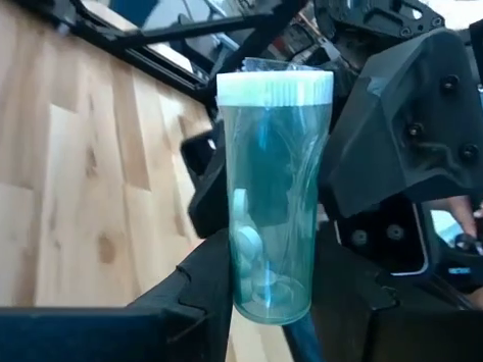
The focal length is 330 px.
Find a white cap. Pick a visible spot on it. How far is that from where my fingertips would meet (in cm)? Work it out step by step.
Where the fingertips would meet: pixel (273, 244), depth: about 11.0 cm
White cap: pixel (292, 88), depth: about 7.5 cm
Ahead = object depth - fingertip depth = 7.5 - 11.0 = -3.5 cm
Right of the fingertips: about 0.1 cm
Down from the fingertips: about -4.1 cm
Distance = sqrt(ahead^2 + right^2 + down^2) = sqrt((-3.5)^2 + 0.1^2 + (-4.1)^2) = 5.4 cm
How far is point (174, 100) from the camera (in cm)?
67.0
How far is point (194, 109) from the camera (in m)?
0.713
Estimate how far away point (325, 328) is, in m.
0.083
